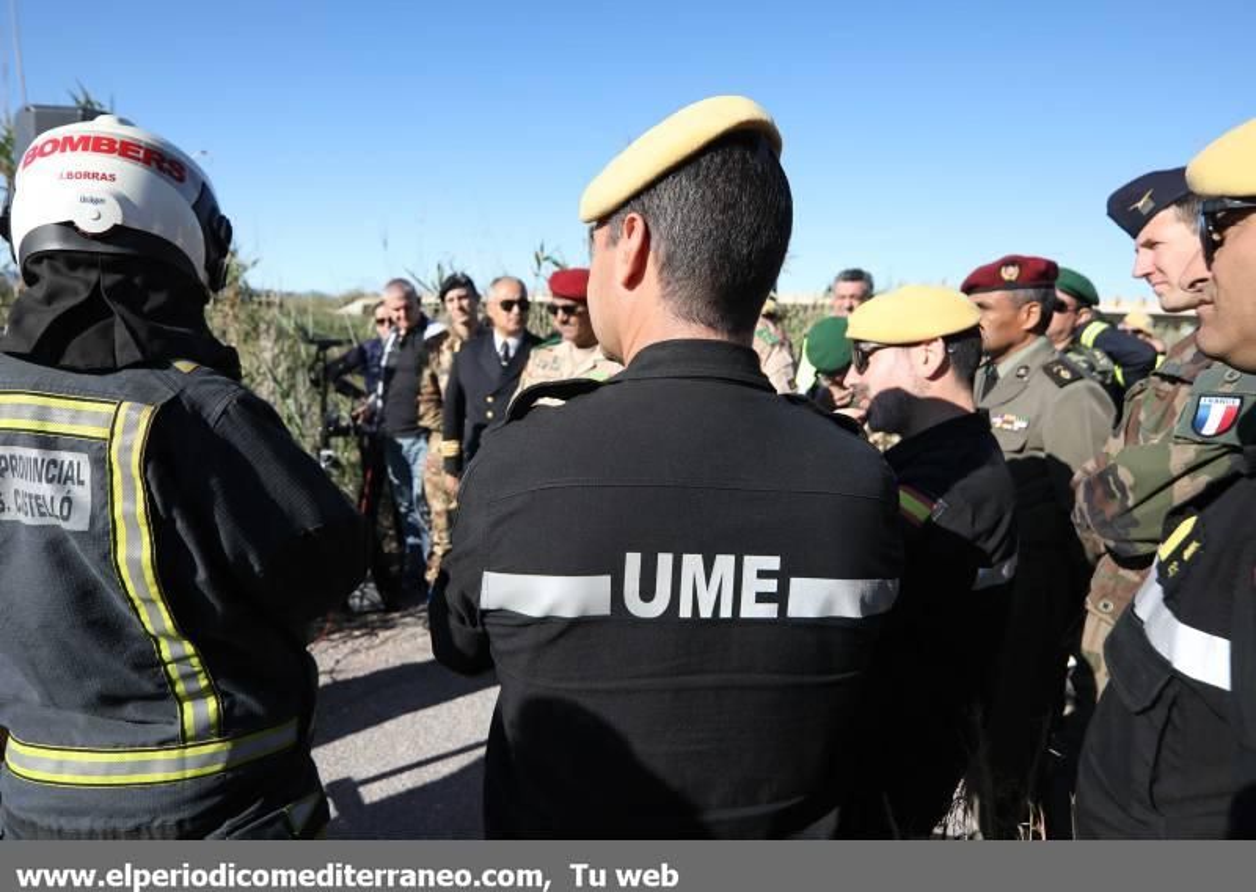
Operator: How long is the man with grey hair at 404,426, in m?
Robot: 1.607m.
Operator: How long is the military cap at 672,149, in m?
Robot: 0.282m.
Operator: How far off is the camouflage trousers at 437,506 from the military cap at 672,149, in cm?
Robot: Just about 352.9cm.
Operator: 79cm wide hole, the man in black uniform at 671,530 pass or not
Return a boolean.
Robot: True
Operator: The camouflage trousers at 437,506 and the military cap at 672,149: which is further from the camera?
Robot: Looks like the camouflage trousers.
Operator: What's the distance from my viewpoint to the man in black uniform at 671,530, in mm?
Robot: The depth is 1238mm.
